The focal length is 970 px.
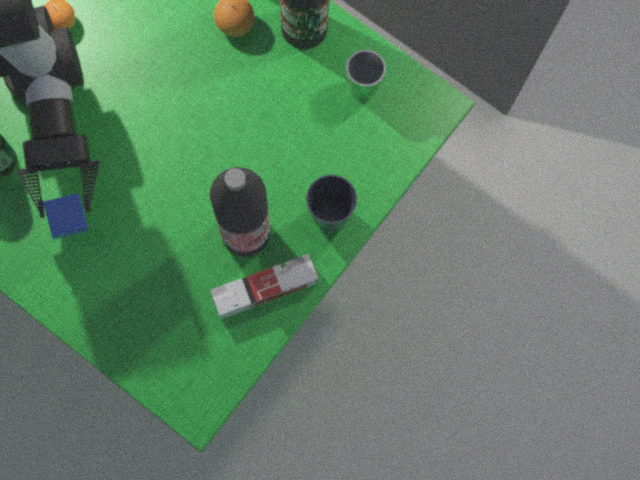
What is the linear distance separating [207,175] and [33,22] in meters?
0.42

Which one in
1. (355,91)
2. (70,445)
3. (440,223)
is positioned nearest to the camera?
(355,91)

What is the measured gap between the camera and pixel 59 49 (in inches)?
63.14

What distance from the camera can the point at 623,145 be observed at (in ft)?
8.46

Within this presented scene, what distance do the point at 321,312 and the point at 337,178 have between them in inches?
33.13

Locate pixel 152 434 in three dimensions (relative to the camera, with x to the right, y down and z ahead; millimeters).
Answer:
(-408, 474, 2361)

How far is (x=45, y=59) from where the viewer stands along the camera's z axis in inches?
62.06

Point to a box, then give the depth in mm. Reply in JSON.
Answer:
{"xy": [264, 286], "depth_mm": 1664}

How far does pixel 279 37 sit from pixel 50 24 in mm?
418

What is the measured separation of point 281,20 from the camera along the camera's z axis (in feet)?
5.82

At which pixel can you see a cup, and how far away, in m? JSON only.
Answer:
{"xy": [365, 73], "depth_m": 1.791}

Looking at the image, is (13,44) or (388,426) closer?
(13,44)

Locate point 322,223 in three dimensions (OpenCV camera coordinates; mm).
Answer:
(4, -28, 1650)

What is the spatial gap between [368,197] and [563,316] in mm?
926

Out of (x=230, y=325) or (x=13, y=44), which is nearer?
(x=13, y=44)

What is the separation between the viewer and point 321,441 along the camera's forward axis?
2.37 meters

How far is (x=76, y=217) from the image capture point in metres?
1.61

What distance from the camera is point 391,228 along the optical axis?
2506mm

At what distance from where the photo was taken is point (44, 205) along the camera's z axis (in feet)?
5.24
